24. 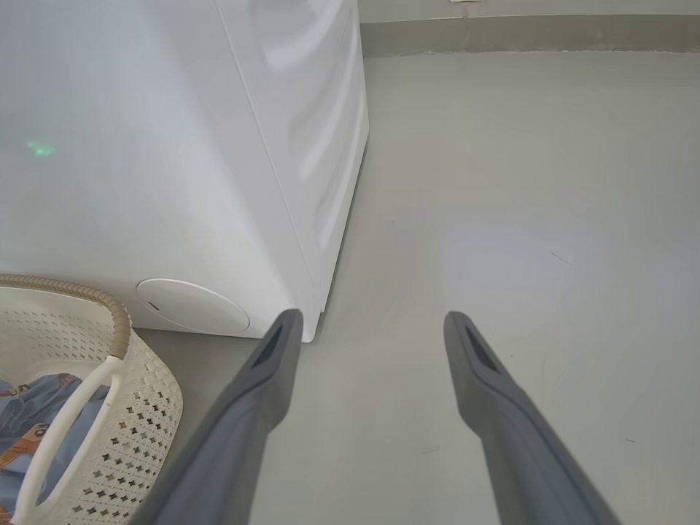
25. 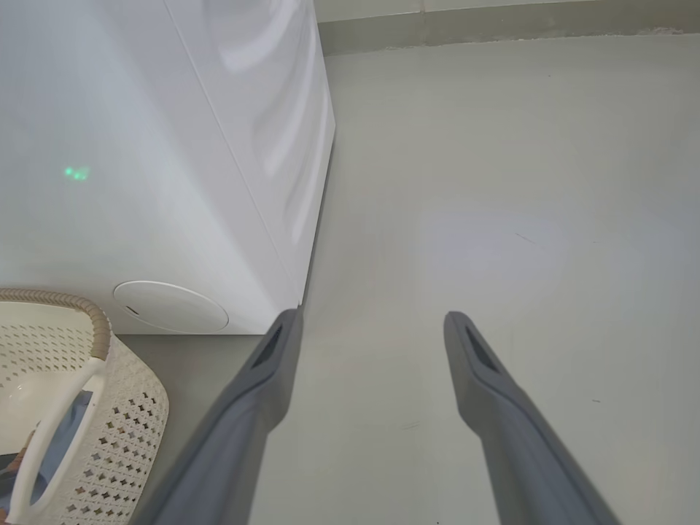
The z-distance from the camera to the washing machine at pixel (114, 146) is 20.2 centimetres.
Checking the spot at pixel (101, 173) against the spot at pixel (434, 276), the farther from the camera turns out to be the spot at pixel (434, 276).
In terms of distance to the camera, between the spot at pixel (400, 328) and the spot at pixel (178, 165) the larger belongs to the spot at pixel (400, 328).
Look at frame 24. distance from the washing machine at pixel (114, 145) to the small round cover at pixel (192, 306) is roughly 17.4 centimetres
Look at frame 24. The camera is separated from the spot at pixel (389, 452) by 30.6 centimetres.
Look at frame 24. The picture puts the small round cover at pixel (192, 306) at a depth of 33.7 centimetres.
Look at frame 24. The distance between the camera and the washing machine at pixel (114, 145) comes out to 19.9 centimetres.
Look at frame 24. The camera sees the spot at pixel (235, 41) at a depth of 19.7 centimetres.
